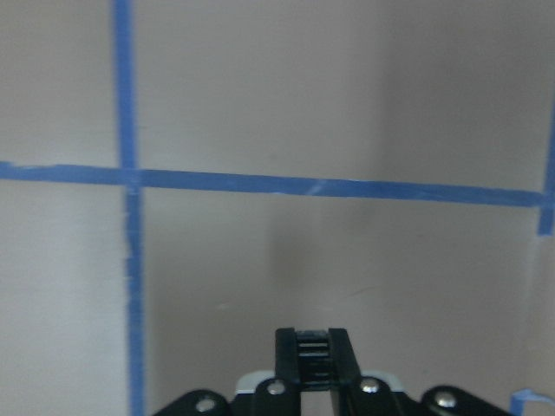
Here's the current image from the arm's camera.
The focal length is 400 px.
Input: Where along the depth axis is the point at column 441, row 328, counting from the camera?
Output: about 25 centimetres
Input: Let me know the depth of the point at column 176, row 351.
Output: about 24 centimetres
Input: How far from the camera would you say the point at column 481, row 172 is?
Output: about 24 centimetres
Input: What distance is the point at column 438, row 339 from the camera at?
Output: about 25 centimetres
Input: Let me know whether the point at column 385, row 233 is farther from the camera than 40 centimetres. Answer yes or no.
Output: no
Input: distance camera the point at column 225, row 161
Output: about 23 centimetres
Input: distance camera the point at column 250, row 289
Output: about 24 centimetres
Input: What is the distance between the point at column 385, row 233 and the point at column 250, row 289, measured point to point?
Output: about 9 centimetres
